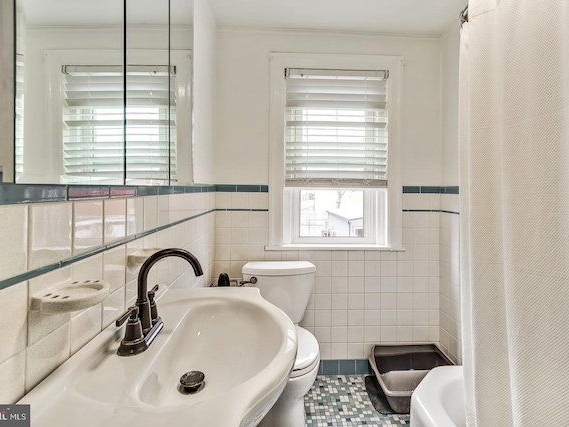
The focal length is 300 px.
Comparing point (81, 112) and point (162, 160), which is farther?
point (162, 160)

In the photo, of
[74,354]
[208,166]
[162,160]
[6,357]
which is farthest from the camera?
[208,166]

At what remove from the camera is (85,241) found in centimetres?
63

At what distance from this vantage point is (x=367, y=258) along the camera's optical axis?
2.01 m

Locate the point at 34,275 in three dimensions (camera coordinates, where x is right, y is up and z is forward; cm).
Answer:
(-43, -11, 50)

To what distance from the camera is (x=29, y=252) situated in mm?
490

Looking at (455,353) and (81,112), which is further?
(455,353)

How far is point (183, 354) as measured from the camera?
0.84 m

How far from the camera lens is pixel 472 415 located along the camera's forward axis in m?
0.91

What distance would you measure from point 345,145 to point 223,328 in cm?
146

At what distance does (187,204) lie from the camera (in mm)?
1358

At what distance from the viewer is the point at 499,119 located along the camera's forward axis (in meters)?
0.83

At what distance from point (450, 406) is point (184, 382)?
1083 millimetres

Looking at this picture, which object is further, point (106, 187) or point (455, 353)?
point (455, 353)

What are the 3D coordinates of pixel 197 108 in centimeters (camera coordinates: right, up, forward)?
(-44, 52, 148)

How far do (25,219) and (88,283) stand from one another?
162mm

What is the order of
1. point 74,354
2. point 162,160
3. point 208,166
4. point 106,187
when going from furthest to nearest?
point 208,166 → point 162,160 → point 106,187 → point 74,354

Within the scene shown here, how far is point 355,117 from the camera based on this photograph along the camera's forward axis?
200cm

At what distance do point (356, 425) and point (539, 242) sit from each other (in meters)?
1.38

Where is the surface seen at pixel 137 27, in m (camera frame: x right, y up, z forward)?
(-0.44, 0.56, 0.89)

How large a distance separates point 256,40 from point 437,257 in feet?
6.19

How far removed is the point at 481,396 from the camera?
848mm

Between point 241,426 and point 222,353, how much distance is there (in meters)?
0.44
